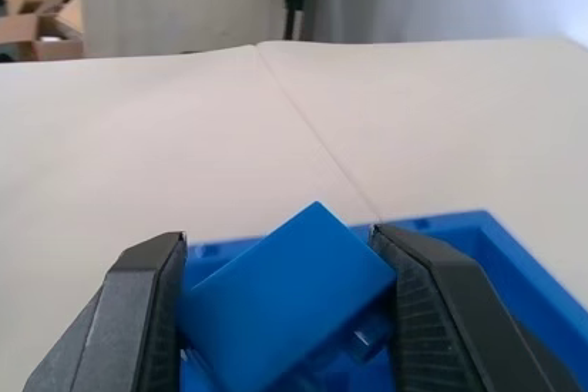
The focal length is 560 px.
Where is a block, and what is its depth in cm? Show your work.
Location: (282, 304)
Endpoints: (211, 375), (381, 260)
Span in the image = sqrt((381 - 211)**2 + (375 - 260)**2) = 205 px
True span ~ 3.2 cm
Distance = focal length * true span / span in the image = 560 * 3.2 / 205 = 8.7 cm
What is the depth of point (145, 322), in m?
0.068
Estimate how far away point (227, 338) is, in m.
0.085
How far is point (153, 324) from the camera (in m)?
0.069
